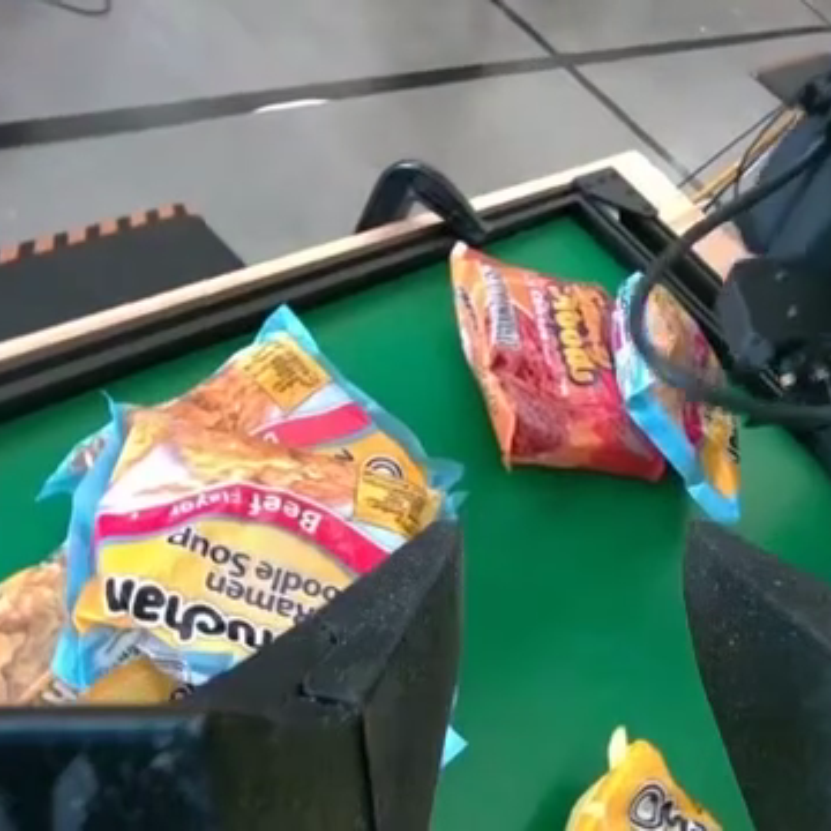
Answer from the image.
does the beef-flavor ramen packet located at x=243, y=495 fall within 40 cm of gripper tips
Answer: Yes.
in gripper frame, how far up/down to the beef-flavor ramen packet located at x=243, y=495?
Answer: Down 5.9 cm.
